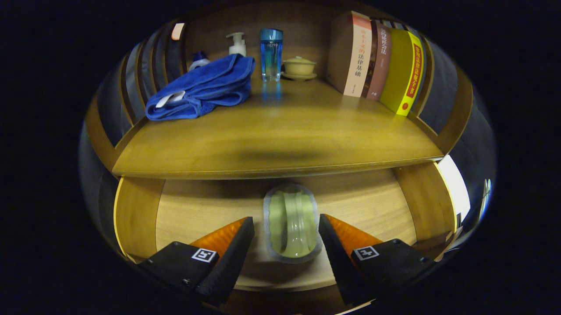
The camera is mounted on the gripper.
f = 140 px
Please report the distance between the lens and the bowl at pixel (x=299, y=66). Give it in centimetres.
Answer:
24.7 centimeters
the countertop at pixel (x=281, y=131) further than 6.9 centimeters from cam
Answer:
yes
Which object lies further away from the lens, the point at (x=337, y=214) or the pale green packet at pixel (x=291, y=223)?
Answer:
the point at (x=337, y=214)
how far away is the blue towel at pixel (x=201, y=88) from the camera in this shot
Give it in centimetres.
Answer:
14.1 centimeters
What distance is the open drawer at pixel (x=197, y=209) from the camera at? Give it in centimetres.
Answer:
19.5 centimeters
